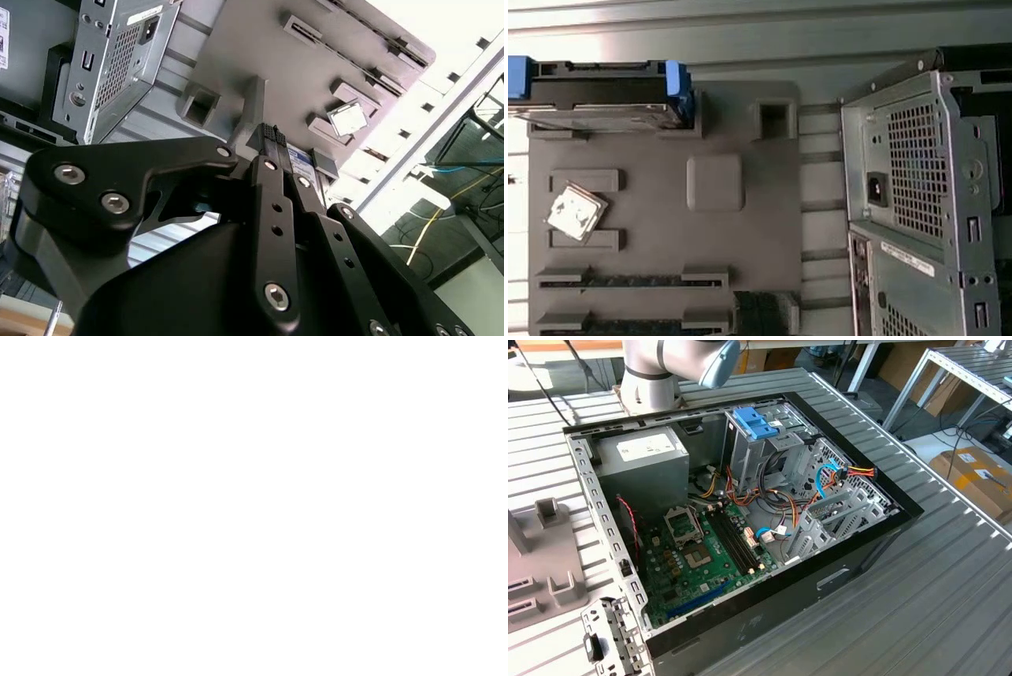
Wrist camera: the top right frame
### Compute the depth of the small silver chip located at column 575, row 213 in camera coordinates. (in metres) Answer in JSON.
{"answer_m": 0.351}

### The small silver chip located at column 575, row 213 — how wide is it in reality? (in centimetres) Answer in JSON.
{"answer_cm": 3.7}

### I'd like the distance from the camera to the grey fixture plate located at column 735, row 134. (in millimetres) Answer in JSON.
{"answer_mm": 370}

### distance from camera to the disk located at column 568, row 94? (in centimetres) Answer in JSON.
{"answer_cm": 21.9}

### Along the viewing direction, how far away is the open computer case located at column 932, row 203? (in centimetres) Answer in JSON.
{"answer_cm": 25.4}

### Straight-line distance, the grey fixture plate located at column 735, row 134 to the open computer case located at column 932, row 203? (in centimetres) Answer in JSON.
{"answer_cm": 16.2}

